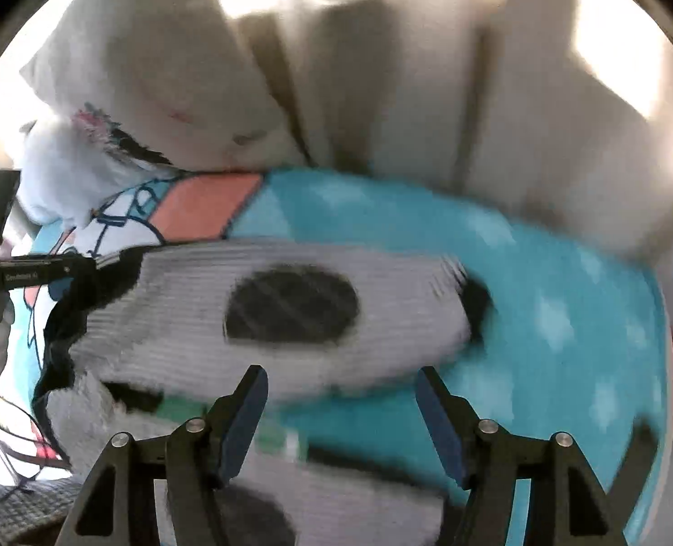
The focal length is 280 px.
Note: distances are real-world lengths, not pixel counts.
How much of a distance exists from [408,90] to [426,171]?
104 mm

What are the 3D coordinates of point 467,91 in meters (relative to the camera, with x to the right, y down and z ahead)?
(0.113, -0.162, 0.187)

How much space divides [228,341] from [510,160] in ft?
1.047

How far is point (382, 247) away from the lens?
9.88 inches

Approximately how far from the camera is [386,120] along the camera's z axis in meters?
0.249

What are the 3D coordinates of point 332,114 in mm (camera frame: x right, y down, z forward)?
(-4, -164, 256)

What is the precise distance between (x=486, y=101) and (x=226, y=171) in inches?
11.89

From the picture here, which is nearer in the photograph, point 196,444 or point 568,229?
point 196,444

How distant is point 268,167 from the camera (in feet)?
1.000

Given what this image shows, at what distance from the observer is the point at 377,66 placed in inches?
7.71

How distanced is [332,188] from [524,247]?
21.6 cm

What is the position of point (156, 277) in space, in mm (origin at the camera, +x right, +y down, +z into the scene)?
(-187, 1, 246)

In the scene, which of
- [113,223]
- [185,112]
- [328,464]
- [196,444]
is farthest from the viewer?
[113,223]

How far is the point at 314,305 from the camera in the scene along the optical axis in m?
0.222

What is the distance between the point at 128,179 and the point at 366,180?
0.349 m

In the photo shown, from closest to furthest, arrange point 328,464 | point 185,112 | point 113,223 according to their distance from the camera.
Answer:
point 328,464
point 185,112
point 113,223

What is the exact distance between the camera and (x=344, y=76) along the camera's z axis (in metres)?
0.212

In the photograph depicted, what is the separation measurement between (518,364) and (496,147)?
0.208 meters

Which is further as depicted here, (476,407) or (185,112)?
(185,112)

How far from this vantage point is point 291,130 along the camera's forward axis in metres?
0.270

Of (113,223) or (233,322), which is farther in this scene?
(113,223)

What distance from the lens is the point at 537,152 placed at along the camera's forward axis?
209 millimetres

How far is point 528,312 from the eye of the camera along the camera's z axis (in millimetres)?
211
